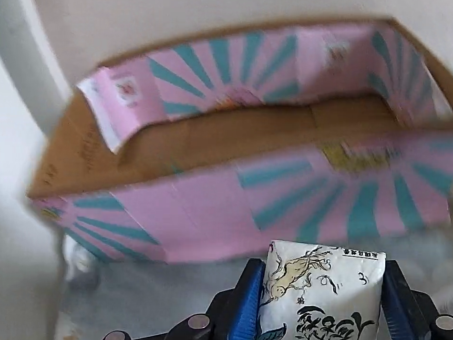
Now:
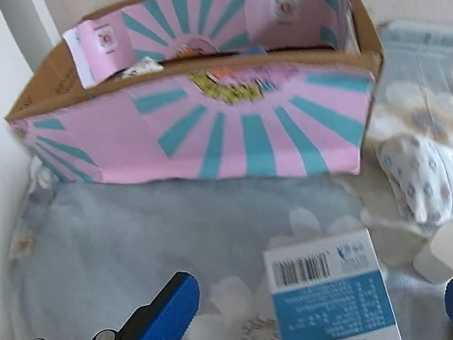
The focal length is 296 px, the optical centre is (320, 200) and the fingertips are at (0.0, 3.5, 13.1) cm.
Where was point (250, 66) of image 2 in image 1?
[383, 138]
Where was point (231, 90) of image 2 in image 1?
[359, 161]
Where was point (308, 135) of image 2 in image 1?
[413, 194]
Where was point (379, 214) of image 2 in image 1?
out of view
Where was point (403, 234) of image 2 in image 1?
out of view
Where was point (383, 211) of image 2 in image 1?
out of view
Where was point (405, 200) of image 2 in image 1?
out of view
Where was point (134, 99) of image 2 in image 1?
[240, 174]
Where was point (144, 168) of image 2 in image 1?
[226, 243]
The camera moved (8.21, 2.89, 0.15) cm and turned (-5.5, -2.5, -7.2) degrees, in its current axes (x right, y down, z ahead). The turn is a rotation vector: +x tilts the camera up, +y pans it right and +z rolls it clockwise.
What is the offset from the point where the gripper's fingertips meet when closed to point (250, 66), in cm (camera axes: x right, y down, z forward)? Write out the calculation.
In image 1: (383, 138)
Lens distortion: large, but it mostly cancels out here
With the camera's turn undone = (383, 138) rotated by (5.5, 2.5, 7.2) degrees = (408, 116)
Disparity in x = 408 - 250 = 158 px
Pixels from centre = 408 - 320 = 88 px
Depth = (focal length * move right - pixels from centre * move ahead) / disparity = (296 * 8.21 - 88 * 0.15) / 158 = (2430.16 - 13.2) / 158 = 2416.96 / 158 = 15.3 cm
Right of the camera ≈ -4.0 cm
Down from the camera ≈ -7.6 cm
From the fingertips = (right, down, depth) - fingertips = (-4.0, -7.6, 15.3) - (0.0, 3.5, 13.1) = (-4.0, -11.1, 2.2) cm
Would the fingertips close on that exact spot? no
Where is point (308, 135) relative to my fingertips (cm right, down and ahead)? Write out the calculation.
In image 1: (413, 194)
Lens distortion: small
With the camera's turn undone = (413, 194) rotated by (5.5, 2.5, 7.2) degrees = (430, 178)
Disparity in x = 430 - 308 = 122 px
Pixels from centre = 430 - 320 = 110 px
Depth = (focal length * move right - pixels from centre * move ahead) / disparity = (296 * 8.21 - 110 * 0.15) / 122 = (2430.16 - 16.5) / 122 = 2413.66 / 122 = 19.8 cm
Right of the camera = (x - centre x) * depth / focal length = (308 - 320) * 19.8 / 296 = -0.8 cm
Down from the camera = (y - centre y) * depth / focal length = (135 - 200) * 19.8 / 296 = -4.3 cm
From the fingertips = (right, down, depth) - fingertips = (-0.8, -4.3, 19.8) - (0.0, 3.5, 13.1) = (-0.8, -7.8, 6.7) cm
Would the fingertips close on that exact spot? no
